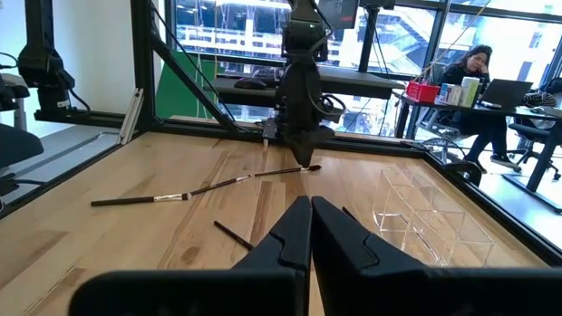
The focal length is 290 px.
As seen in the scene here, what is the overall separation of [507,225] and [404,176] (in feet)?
0.694

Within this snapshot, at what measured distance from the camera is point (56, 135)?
2.509 m

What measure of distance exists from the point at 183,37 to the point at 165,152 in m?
3.165

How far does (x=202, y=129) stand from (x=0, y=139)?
1.126 meters

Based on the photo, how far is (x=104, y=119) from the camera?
0.736 meters

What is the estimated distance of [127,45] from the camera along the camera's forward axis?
117.72 inches

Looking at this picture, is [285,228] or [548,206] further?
[548,206]

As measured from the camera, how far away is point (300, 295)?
3.6 centimetres

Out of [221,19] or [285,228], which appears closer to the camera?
[285,228]

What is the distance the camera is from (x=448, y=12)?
3.158 meters

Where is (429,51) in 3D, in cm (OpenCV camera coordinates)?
(168.8, -121.7, 328.8)

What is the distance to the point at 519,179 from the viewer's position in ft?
9.669

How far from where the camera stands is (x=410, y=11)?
10.425ft

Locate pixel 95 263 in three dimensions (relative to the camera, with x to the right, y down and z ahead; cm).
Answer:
(-20.0, 11.3, 31.7)

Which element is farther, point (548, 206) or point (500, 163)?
point (500, 163)

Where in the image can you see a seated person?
[457,73]

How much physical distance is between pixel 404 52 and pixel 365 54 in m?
2.215

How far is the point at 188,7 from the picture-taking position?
3.255 metres
